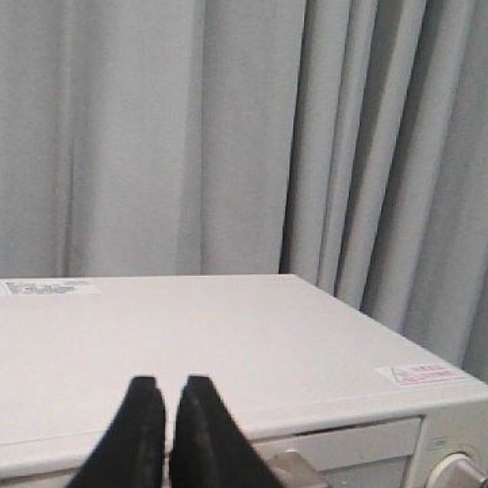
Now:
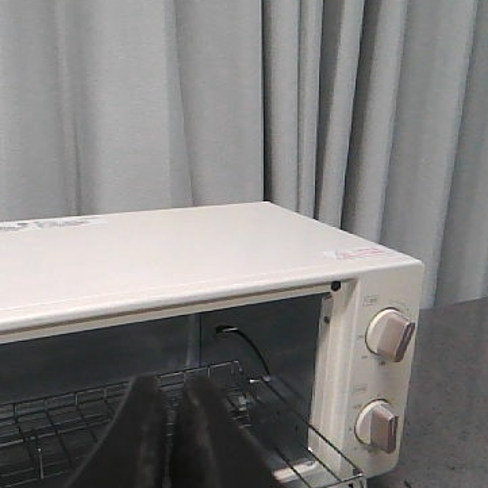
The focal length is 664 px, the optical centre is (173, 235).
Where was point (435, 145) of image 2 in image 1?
[478, 214]
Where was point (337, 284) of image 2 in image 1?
[397, 422]
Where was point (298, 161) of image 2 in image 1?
[324, 220]
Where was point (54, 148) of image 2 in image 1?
[44, 182]
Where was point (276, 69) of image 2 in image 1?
[312, 113]
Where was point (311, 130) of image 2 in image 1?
[344, 186]
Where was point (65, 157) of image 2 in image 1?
[56, 193]
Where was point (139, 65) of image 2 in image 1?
[157, 95]
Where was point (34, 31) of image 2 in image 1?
[34, 42]
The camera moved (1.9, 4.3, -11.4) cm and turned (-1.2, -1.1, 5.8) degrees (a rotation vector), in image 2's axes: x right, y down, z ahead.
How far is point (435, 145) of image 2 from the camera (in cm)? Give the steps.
Match in image 1: (478, 214)
Lens distortion: small
Corrected for the turn = (478, 214) rotated by (1.2, 1.1, -5.8) degrees = (490, 168)
Disparity in x = 490 - 435 = 55 px
Pixels from centre = 490 - 173 = 317 px
Depth = (focal length · move right - pixels from centre · move ahead) / disparity = (664 · 1.9 - 317 · (-11.4)) / 55 = (1261.6 - (-3613.8)) / 55 = 4875.4 / 55 = 88.6 cm
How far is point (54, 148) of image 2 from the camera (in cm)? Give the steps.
Match in image 1: (44, 182)
Lens distortion: small
Corrected for the turn = (44, 182) rotated by (1.2, 1.1, -5.8) degrees = (52, 181)
Disparity in y = 181 - 148 = 33 px
Pixels from centre = 181 - 235 = -54 px
Depth = (focal length · move down - pixels from centre · move ahead) / disparity = (664 · 4.3 - (-54) · (-11.4)) / 33 = (2855.2 - 615.6) / 33 = 2239.6 / 33 = 67.9 cm
